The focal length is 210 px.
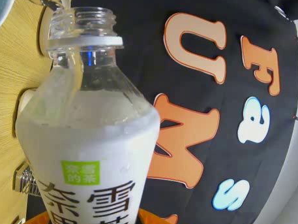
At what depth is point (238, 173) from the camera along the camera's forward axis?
0.963 m

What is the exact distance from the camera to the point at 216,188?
91.8 cm

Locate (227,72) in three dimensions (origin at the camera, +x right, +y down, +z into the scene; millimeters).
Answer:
(368, -205, 919)

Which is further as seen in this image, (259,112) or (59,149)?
(259,112)

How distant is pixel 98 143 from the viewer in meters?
0.066

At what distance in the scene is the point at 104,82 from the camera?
3.13 inches

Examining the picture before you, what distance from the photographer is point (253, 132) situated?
98.8 cm

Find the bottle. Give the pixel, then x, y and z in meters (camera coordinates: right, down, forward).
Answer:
(91, 165), at (-0.019, 0.021, 0.069)

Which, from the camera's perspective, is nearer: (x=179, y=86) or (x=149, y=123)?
(x=149, y=123)

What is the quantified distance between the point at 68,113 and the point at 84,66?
0.023 m

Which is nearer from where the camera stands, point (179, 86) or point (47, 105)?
point (47, 105)

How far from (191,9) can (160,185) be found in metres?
0.877

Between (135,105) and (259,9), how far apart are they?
1404 millimetres

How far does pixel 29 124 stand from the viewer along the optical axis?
67mm

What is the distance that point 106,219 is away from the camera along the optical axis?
85mm

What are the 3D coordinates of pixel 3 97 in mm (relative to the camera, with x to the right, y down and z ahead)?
(-323, -42, 401)

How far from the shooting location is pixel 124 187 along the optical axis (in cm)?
8.1

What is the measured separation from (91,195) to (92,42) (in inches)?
2.66
